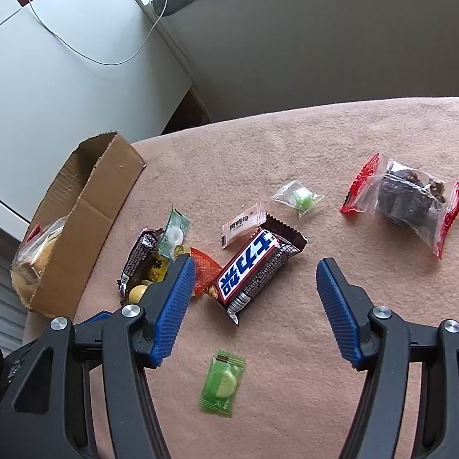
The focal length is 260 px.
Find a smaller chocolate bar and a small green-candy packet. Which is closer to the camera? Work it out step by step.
Smaller chocolate bar: pixel (251, 274), depth ≈ 16.1 cm
Small green-candy packet: pixel (298, 199), depth ≈ 18.8 cm
Depths: 16.1 < 18.8
Closer: smaller chocolate bar
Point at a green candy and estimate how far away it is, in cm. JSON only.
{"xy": [222, 382], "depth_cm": 13.6}
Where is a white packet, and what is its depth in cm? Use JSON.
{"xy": [243, 224], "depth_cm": 19.3}
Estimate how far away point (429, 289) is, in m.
0.122
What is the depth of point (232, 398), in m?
0.129
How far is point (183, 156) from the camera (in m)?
0.303
